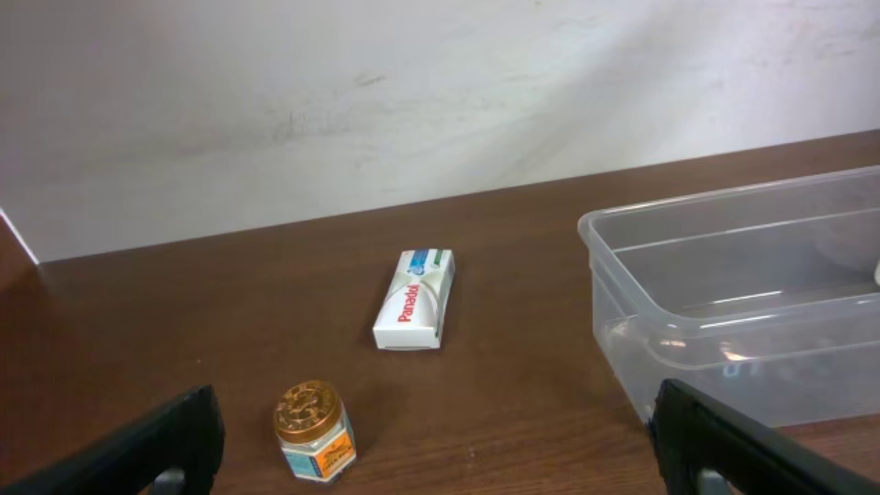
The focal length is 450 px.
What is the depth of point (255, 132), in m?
0.564
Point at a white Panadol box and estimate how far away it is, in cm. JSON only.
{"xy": [407, 329], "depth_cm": 35.0}
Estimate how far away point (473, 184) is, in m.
0.619
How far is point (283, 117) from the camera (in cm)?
55.7
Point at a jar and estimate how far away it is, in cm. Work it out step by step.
Location: (312, 426)
Endpoints: (281, 445), (347, 421)
Size in the image = sqrt((347 - 281)^2 + (445 - 421)^2) = 70 px
Physical size ≈ 3.8 cm
Distance from the camera = focal length * physical size / size in the image = 450 * 3.8 / 70 = 24.4 cm
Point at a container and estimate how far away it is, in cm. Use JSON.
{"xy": [737, 294], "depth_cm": 35.0}
